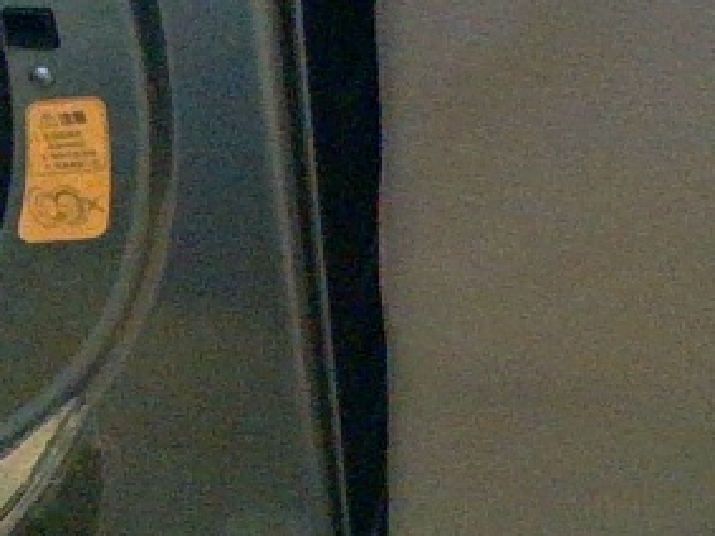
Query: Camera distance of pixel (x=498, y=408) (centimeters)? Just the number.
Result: 45.1
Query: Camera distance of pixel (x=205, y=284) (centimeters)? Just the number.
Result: 40.0
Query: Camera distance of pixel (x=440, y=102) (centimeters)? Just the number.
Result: 36.4
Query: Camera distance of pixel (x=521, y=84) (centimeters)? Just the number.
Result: 35.3
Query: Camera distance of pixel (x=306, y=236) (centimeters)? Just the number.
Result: 39.5
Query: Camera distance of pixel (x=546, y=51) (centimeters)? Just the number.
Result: 34.3
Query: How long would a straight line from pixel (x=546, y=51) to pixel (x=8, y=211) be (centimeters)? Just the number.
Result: 21.4
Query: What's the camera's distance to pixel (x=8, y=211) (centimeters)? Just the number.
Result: 39.5
